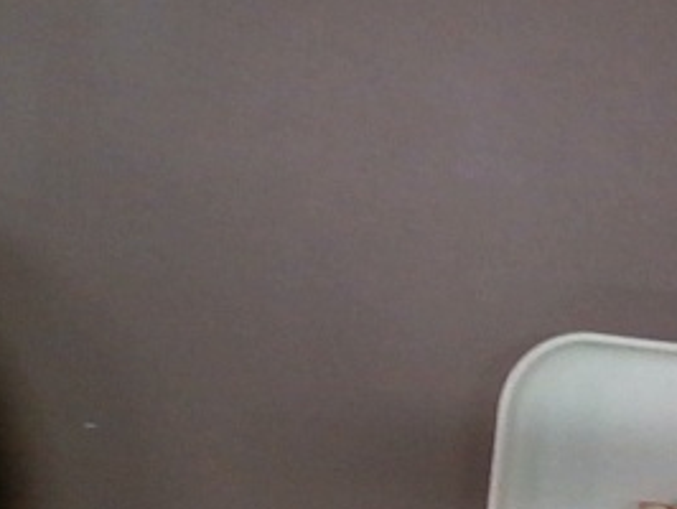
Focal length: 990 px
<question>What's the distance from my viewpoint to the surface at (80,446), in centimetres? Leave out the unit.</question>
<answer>43.7</answer>
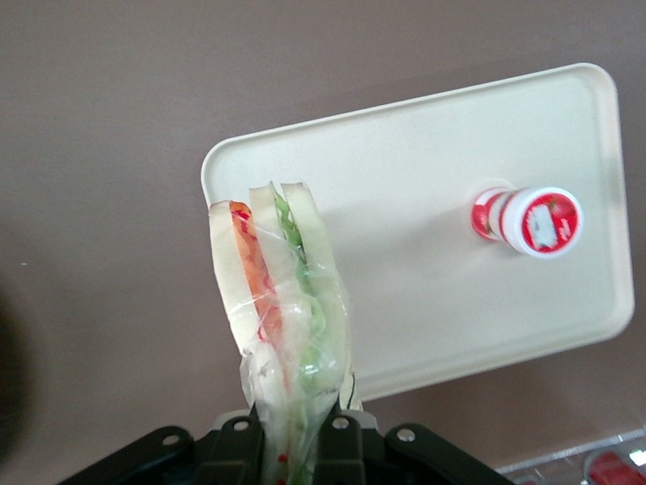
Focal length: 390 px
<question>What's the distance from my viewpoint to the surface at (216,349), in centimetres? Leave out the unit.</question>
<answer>36.4</answer>
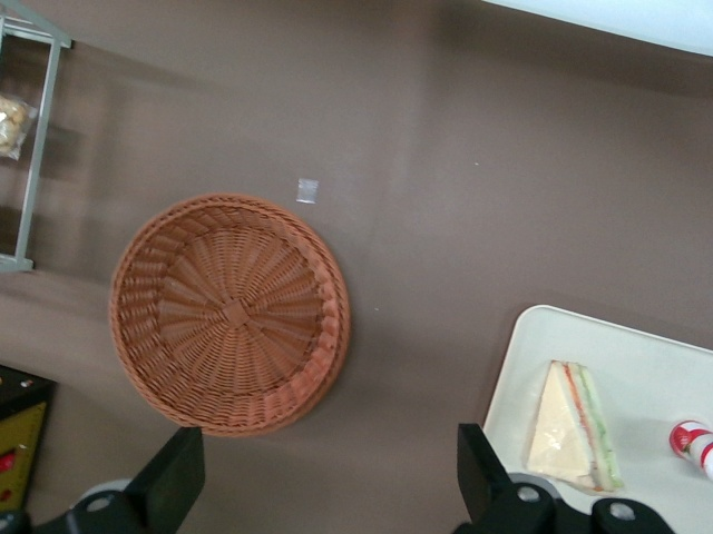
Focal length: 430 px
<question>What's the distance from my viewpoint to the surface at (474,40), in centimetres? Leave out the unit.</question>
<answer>53.1</answer>
